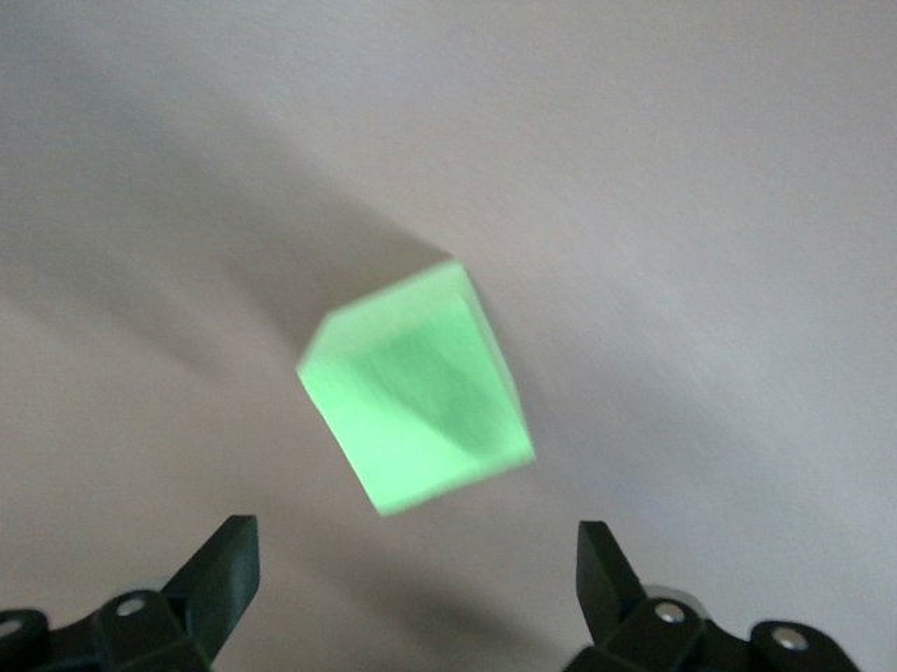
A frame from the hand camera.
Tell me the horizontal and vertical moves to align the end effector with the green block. left by 0.005 m, up by 0.053 m
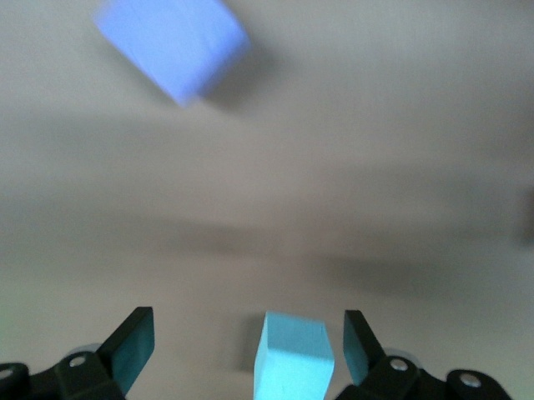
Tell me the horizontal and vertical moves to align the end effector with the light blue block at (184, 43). left by 0.037 m, up by 0.150 m
